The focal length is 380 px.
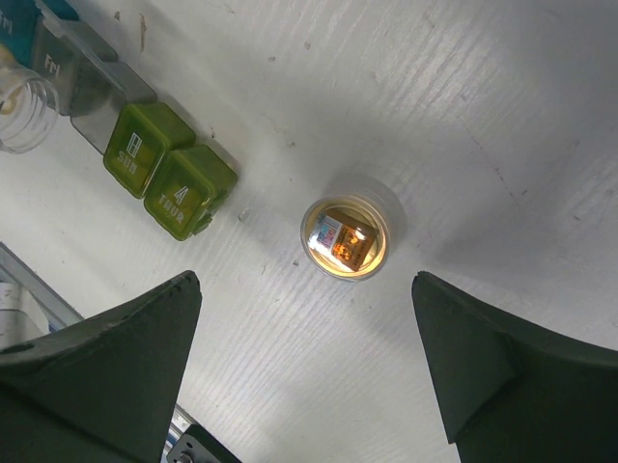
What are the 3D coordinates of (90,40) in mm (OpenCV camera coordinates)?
(-105, -93, 177)

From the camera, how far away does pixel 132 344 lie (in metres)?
0.092

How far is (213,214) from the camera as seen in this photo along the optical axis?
186 mm

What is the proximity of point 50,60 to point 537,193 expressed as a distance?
21.8 centimetres

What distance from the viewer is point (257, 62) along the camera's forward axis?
0.157m

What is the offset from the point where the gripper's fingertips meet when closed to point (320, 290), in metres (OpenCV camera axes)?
(0.006, 0.011, 0.040)

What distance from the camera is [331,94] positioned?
149 millimetres

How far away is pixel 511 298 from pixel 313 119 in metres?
0.109

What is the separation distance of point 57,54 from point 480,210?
19.9cm

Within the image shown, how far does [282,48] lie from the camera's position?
0.151 m

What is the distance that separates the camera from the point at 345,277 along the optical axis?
0.537 feet

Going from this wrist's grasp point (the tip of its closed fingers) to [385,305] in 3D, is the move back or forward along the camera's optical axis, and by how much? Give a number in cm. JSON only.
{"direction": "forward", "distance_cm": 2.7}

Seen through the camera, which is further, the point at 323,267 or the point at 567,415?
the point at 323,267

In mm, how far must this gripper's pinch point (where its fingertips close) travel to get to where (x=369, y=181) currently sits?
48

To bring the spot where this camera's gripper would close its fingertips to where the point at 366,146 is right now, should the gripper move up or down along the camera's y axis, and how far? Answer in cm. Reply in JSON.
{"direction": "up", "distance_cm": 5.3}

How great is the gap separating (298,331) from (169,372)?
3.89 inches

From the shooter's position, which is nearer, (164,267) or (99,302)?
(164,267)

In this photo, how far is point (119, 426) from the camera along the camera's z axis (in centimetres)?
8.6

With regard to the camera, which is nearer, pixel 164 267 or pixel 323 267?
pixel 323 267

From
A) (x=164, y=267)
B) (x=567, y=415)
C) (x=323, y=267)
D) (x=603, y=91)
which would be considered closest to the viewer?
(x=567, y=415)

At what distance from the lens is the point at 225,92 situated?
0.169 meters

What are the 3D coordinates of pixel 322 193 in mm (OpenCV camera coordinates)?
(5, -18, 168)

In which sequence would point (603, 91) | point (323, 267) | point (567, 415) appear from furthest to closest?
point (323, 267) > point (603, 91) > point (567, 415)

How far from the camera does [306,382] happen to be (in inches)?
8.68

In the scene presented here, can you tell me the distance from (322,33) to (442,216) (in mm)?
85

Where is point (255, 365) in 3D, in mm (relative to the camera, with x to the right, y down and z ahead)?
(-34, 82, 234)

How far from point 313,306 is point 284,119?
94mm
